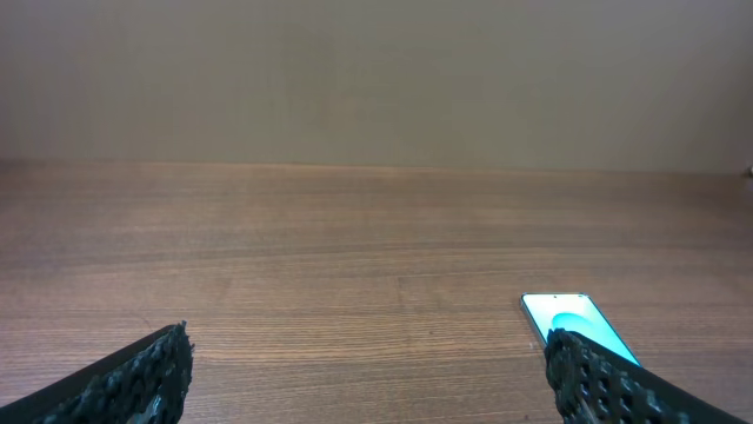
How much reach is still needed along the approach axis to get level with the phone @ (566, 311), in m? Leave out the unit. 0.206
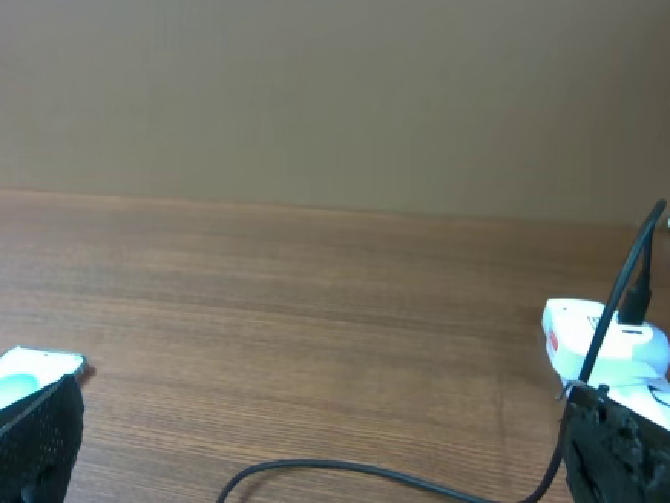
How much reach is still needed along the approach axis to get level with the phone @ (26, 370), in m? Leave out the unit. 0.210
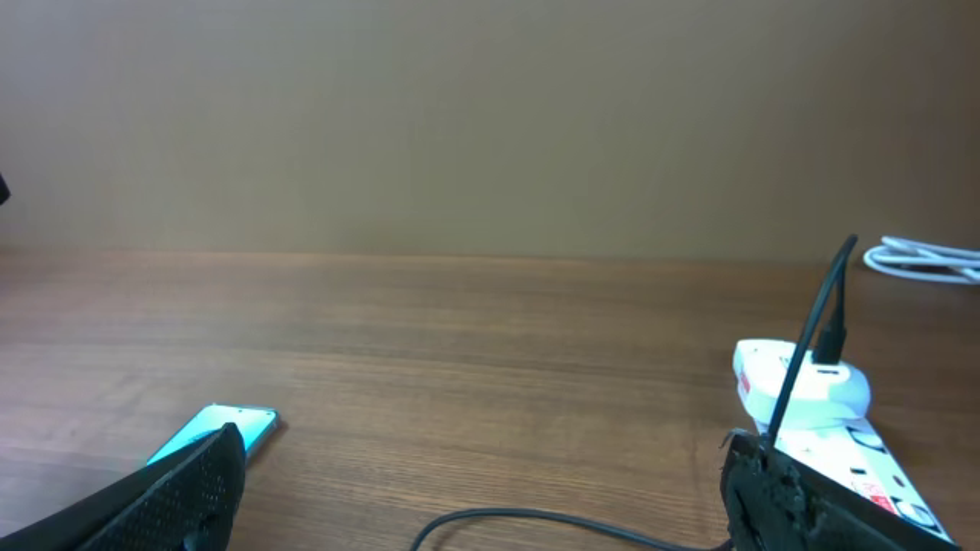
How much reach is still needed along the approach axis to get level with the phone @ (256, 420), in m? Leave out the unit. 0.220
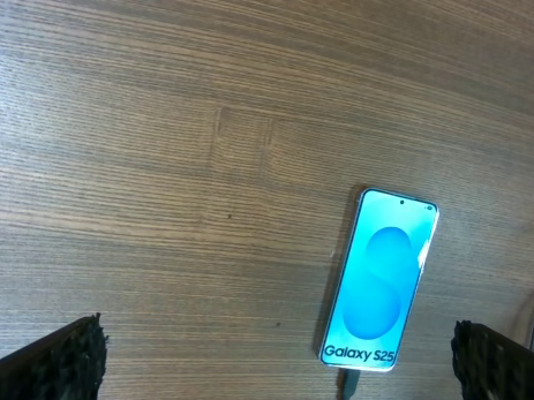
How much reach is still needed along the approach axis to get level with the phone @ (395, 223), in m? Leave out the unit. 0.189
